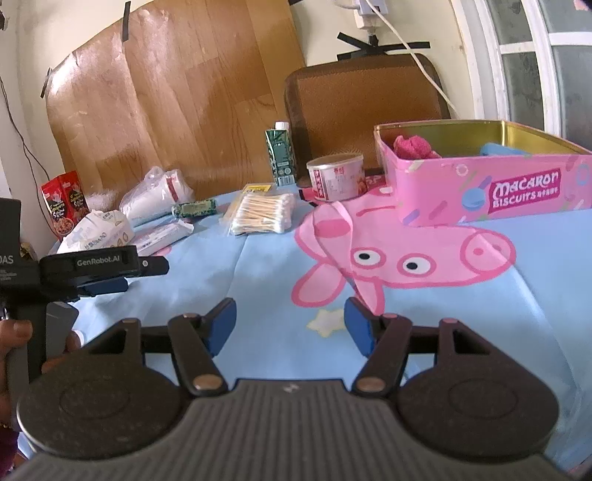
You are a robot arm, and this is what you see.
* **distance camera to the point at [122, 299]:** 27.0 cm
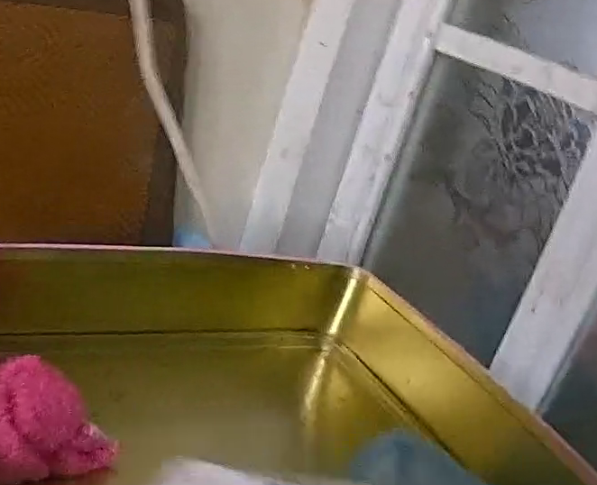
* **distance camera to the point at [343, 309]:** 46.6 cm
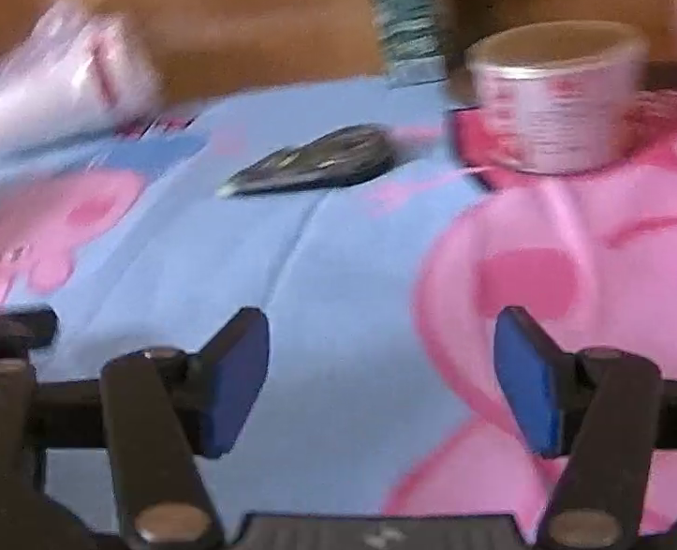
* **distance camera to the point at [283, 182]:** 36.3 cm
